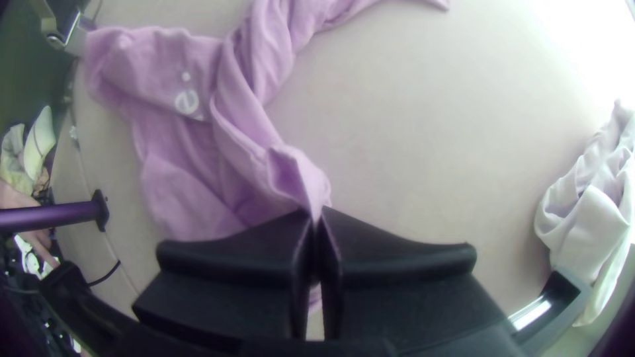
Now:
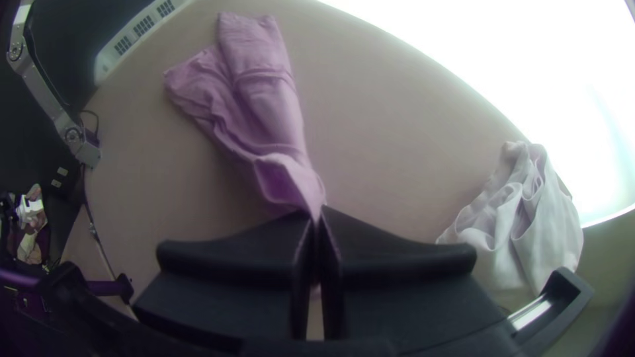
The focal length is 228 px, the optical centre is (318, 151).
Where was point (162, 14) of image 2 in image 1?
out of view
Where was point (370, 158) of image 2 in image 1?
[487, 48]
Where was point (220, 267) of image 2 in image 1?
on the gripper
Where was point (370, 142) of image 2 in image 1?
[486, 28]
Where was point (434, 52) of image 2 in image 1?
out of view
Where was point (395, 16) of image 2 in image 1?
out of view
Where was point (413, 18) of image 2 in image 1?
out of view
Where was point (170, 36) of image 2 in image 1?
out of view
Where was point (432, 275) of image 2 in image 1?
on the gripper
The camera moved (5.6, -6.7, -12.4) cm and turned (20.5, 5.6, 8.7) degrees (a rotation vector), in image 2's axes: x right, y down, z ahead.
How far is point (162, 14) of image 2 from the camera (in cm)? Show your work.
In image 1: out of view, so can't triangulate
Estimated depth ≈ 74.2 cm
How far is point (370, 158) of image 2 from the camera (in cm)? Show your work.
In image 1: (487, 48)
Lens distortion: too large to triangulate
Estimated depth ≈ 31.9 cm
